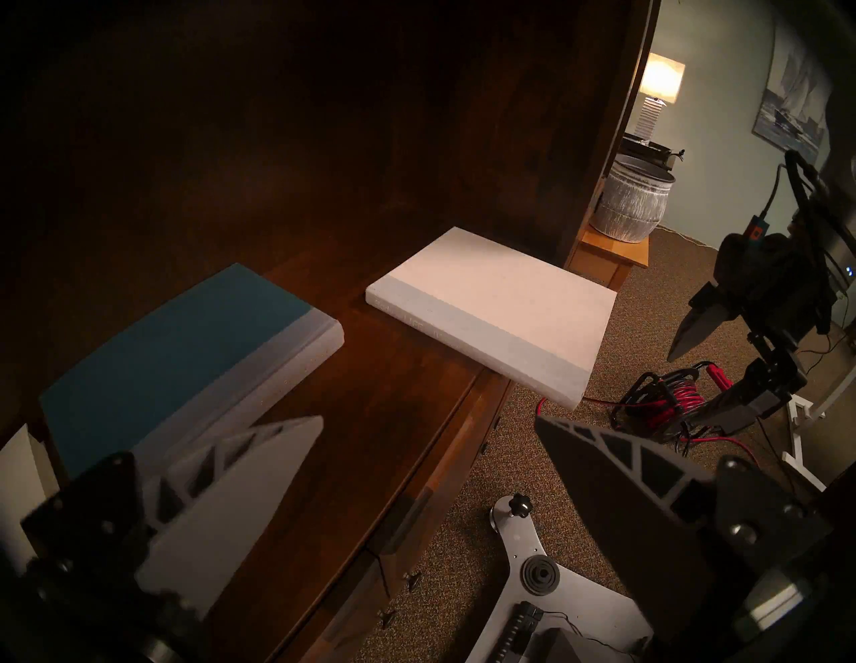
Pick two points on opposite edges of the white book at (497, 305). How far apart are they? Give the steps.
Actual size: about 23.5 cm
Endpoints: (405, 262), (597, 352)
Apparent size = sqrt((597 - 405)^2 + (352 - 262)^2) = 212 px
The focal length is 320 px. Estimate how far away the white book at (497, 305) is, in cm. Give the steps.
Distance from the camera = focal length * actual size / apparent size = 320 * 23.5 / 212 = 35.5 cm
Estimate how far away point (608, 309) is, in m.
0.364
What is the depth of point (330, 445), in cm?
24.4
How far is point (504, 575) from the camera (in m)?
0.801
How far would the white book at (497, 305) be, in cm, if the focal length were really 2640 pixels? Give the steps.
Distance from the camera = focal length * actual size / apparent size = 2640 * 23.5 / 212 = 292.6 cm
